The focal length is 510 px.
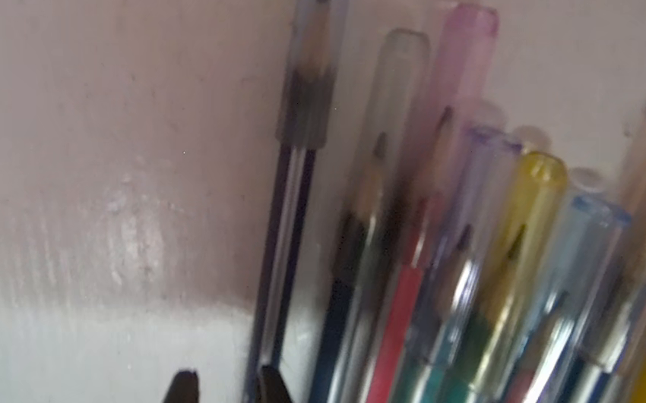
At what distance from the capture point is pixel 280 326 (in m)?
0.12

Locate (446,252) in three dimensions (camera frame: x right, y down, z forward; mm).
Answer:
(25, 9, 118)

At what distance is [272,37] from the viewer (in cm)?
9.8

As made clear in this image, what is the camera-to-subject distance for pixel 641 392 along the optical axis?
13.3cm

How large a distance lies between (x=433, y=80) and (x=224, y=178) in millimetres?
47

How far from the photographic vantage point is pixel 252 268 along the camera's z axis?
11.8cm

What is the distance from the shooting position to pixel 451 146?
4.31 inches

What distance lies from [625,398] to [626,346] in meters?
0.01

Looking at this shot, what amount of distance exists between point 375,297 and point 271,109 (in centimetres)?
4.6

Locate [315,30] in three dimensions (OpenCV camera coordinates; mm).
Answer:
(-2, -32, 98)

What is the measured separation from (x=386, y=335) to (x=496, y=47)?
0.06m

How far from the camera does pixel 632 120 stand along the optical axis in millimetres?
110

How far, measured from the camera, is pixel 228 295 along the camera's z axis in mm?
120

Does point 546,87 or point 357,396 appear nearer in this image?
point 546,87

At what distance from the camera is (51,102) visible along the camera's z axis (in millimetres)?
100

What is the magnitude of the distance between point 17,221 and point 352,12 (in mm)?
86

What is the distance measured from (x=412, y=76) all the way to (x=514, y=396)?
0.07 meters

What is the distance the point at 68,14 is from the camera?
3.65 inches

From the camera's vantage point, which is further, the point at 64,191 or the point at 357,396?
the point at 357,396

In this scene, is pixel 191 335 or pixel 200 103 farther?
pixel 191 335

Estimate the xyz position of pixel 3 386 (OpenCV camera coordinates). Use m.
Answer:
(-0.081, 0.044, 0.126)
